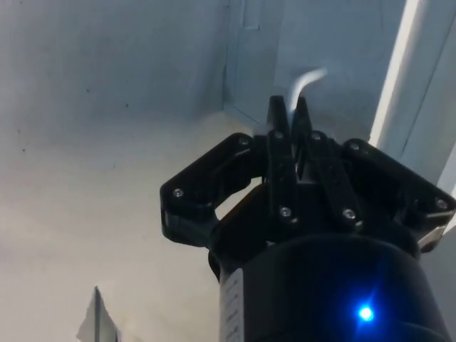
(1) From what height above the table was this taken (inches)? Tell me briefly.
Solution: The lens's height over the table is 17.7 in.
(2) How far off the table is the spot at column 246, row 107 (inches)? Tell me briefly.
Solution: Measured up from the table, the spot at column 246, row 107 is at 1.9 in.
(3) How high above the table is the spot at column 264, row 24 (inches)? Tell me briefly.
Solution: Relative to the table, the height of the spot at column 264, row 24 is 2.8 in.
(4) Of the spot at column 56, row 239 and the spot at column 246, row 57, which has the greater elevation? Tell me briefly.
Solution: The one that's higher is the spot at column 246, row 57.
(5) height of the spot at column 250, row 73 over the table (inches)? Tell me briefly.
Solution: The spot at column 250, row 73 is 2.0 in above the table.
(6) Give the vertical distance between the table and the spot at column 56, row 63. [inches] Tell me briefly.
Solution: Relative to the table, the height of the spot at column 56, row 63 is 0.0 in.
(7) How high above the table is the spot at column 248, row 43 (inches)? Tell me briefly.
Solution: Measured up from the table, the spot at column 248, row 43 is at 1.7 in.
